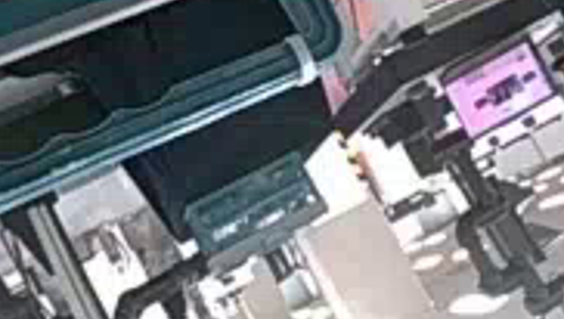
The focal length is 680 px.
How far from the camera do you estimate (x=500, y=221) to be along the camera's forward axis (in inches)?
94.74

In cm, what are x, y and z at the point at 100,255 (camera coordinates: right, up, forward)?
(-158.8, -84.2, 599.9)

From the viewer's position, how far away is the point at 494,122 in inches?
80.35

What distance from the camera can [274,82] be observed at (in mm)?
226

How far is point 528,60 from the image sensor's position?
6.558 feet

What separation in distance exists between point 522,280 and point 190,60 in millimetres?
1288

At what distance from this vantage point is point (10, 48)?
364 millimetres

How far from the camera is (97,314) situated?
2640 millimetres

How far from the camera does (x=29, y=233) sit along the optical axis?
8.913 feet

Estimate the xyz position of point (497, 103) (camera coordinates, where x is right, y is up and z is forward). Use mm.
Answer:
(656, 171, 2023)

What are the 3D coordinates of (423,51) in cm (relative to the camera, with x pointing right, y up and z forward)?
(38.6, 29.8, 181.9)

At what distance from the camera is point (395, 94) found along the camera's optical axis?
1.840 metres

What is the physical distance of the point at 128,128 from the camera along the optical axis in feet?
0.685

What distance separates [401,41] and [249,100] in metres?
1.758

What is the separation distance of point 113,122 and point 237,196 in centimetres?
217.4

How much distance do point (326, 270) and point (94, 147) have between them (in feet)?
19.436
